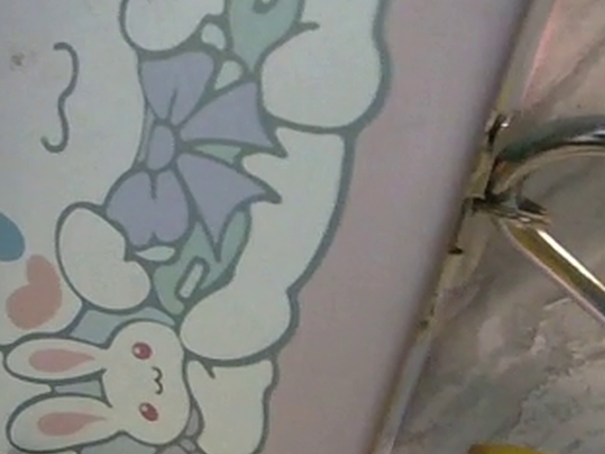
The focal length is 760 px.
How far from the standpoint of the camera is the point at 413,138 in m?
0.067

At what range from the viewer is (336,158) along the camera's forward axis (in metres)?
0.068

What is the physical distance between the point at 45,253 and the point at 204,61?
27 mm

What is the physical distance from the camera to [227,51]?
0.068 meters

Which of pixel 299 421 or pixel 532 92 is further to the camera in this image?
pixel 532 92

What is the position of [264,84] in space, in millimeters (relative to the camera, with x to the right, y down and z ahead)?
(-3, -13, 68)

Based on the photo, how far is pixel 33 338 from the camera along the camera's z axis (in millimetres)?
82

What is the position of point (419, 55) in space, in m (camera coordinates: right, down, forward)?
(0.010, -0.014, 0.065)

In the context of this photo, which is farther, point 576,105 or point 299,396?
point 576,105

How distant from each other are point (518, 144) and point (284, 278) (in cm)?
7.3

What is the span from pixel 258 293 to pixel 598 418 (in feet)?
0.293

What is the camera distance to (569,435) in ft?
0.462

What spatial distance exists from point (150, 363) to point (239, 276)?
1.4cm

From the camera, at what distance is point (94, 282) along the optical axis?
0.077m

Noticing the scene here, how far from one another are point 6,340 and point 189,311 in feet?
0.077

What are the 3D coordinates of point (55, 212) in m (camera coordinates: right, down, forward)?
(-0.026, -0.001, 0.077)

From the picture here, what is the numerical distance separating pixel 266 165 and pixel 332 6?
0.015m

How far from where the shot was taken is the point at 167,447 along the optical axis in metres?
0.080

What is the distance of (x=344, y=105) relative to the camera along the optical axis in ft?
0.219

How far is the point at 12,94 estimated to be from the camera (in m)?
0.075
